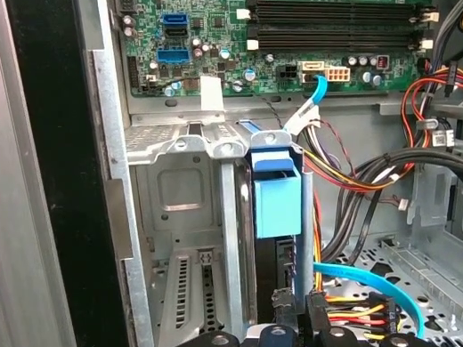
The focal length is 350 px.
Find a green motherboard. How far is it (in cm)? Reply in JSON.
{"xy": [349, 24], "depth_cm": 28.2}
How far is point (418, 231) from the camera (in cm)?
34.8
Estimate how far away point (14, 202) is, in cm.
28.6
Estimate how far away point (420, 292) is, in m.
0.278
